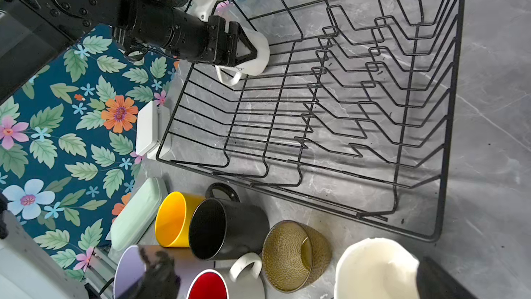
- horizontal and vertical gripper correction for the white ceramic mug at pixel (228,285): left: 8 centimetres and down: 22 centimetres
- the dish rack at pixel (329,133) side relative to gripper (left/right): right
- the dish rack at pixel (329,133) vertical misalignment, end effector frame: down: 10 centimetres
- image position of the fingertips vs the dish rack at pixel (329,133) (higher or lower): lower
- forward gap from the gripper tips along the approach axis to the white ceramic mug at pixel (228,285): 14 centimetres
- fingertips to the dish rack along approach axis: 29 centimetres
